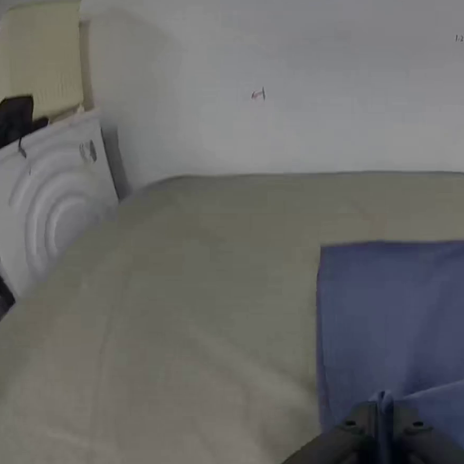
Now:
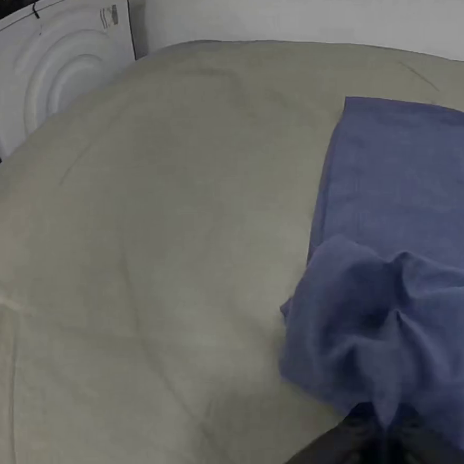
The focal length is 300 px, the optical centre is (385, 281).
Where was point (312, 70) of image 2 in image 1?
[279, 224]
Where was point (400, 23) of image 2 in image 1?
[346, 144]
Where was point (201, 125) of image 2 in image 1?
[208, 300]
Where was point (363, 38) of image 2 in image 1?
[317, 162]
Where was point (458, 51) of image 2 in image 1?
[400, 160]
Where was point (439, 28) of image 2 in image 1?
[380, 142]
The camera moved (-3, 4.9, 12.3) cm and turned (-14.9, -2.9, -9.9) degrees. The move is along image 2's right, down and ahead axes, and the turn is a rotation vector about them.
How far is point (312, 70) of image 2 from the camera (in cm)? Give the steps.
Match in image 1: (279, 224)
Lens distortion: too large to triangulate
Estimated depth ≈ 38.0 cm
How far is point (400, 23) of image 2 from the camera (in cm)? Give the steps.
Match in image 1: (346, 144)
Lens distortion: too large to triangulate
Estimated depth ≈ 63.3 cm
